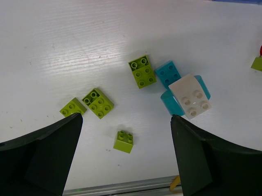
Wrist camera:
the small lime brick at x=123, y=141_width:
3.2 centimeters
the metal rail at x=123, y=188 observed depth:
34.7 centimeters
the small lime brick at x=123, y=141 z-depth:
27.9 centimeters
